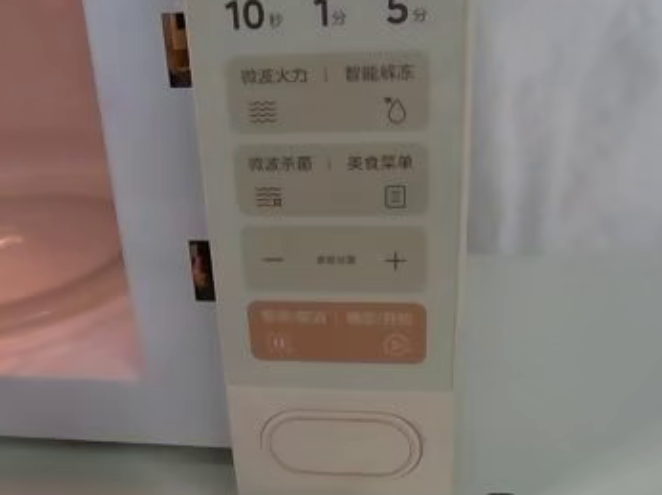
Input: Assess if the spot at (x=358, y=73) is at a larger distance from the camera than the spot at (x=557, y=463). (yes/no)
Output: no
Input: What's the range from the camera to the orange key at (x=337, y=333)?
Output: That's 247 mm.
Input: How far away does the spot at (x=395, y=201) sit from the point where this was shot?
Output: Approximately 228 mm.
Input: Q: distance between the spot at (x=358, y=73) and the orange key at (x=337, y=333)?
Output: 84 mm or so.
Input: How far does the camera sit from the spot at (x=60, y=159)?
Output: The camera is 575 mm from the spot at (x=60, y=159).
